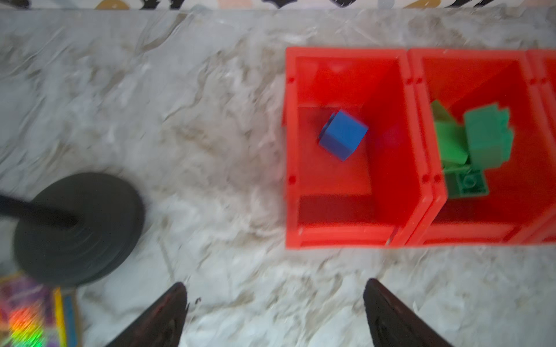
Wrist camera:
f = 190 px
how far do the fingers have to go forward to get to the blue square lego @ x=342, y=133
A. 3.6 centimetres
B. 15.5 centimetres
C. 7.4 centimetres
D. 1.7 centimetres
B. 15.5 centimetres
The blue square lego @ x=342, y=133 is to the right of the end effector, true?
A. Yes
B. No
A. Yes
